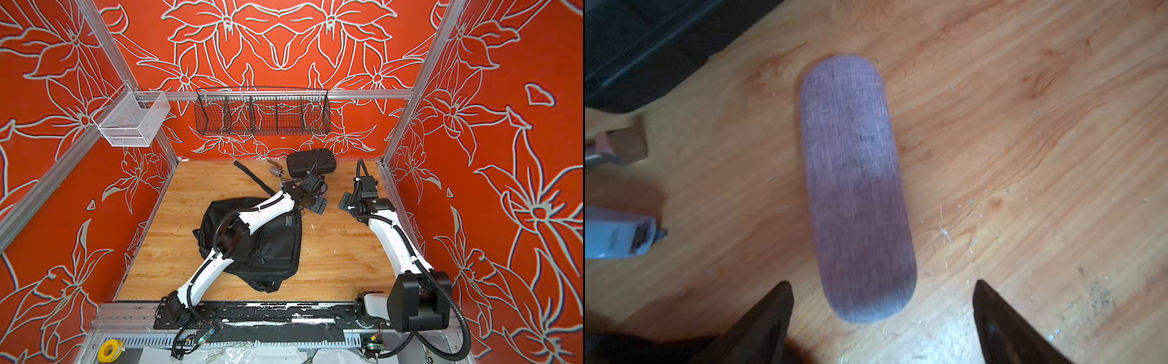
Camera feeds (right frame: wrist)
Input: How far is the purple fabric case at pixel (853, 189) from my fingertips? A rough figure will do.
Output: Something like 7cm.
